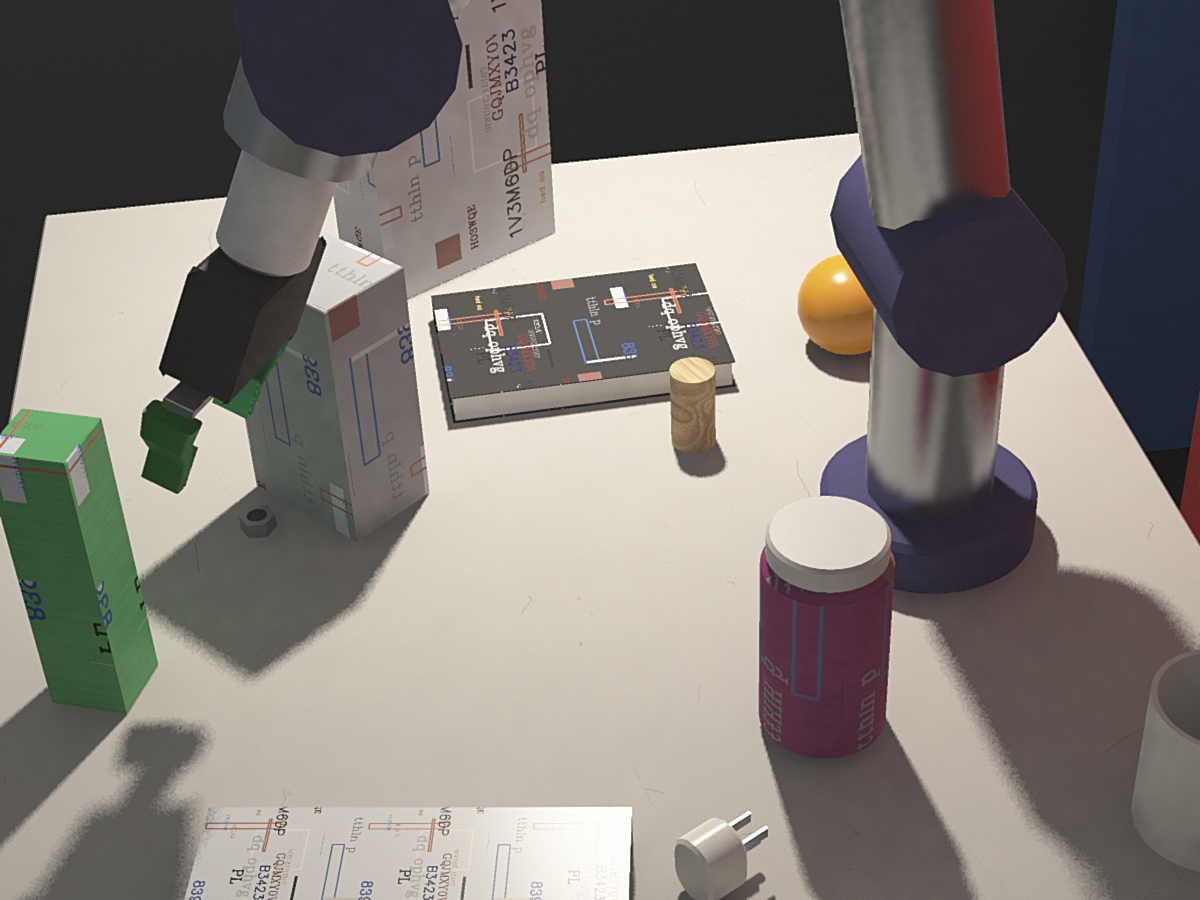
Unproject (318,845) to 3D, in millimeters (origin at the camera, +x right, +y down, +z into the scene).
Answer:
(-139, 195, 985)

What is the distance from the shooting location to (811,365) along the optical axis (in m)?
1.353

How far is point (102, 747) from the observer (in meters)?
1.085

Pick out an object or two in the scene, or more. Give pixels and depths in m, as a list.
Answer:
- box (74, 560): 1.041 m
- nut (258, 521): 1.223 m

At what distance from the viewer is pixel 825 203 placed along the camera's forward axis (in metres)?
1.529

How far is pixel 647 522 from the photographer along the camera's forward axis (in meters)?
1.223

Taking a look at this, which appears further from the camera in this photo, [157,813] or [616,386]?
[616,386]

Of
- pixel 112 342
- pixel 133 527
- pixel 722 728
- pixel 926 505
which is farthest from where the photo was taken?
pixel 112 342

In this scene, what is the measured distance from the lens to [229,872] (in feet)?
3.191

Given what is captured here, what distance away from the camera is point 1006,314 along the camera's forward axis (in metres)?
1.059

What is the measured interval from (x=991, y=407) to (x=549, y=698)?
29.6cm

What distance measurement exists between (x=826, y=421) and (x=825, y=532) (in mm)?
308

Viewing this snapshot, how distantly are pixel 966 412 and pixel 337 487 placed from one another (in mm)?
375

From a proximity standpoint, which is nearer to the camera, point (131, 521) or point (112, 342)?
point (131, 521)

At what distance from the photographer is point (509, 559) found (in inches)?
47.23

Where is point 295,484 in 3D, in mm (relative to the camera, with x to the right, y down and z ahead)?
(-188, 21, 1235)

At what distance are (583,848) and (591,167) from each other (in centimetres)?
74.4

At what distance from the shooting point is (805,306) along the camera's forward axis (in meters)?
1.337
